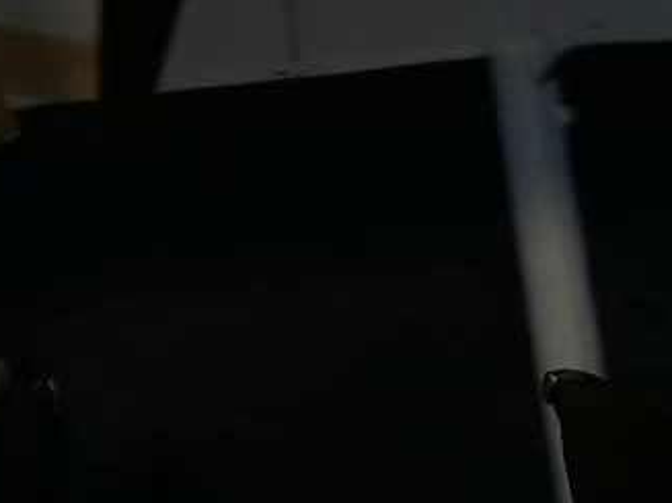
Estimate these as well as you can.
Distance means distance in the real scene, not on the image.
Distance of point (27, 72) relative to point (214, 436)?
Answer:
321 mm
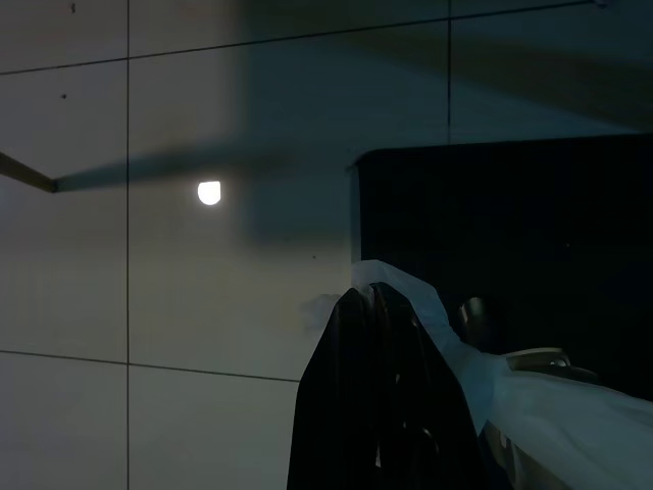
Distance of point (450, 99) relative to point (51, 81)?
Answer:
776 mm
